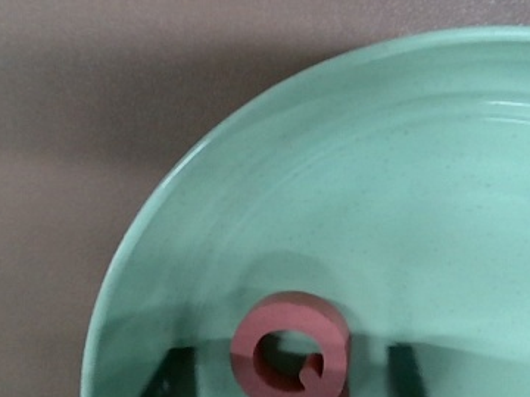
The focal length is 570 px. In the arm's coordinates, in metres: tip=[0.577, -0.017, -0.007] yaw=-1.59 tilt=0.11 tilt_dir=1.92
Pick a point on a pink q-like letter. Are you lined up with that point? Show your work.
Pink q-like letter: pixel (318, 391)
Spot straight below the gripper: (290, 374)
Offset right in the image ≈ 0.010 m
Offset up in the image ≈ 0.005 m, after correcting for the viewing angle (in raw pixels, the point is below the landing spot)
Image right, in the arm's axes = (cos(yaw), sin(yaw)) = (cos(-1.59), sin(-1.59)) = (-0.019, -1.000)
Image up, in the arm's axes = (-sin(yaw), cos(yaw)) = (1.000, -0.019)
Move = offset right × image right + offset up × image up = 0.010 × (-0.019, -1.000) + 0.005 × (1.000, -0.019) = (0.005, -0.010) m
Goal = tip + move = (0.577, -0.017) + (0.005, -0.010) = (0.582, -0.027) m
Distance to move = √(0.005² + (-0.010)²) = 0.011 m
Lined up (within 0.02 m)? 0.011 < 0.02, so yes
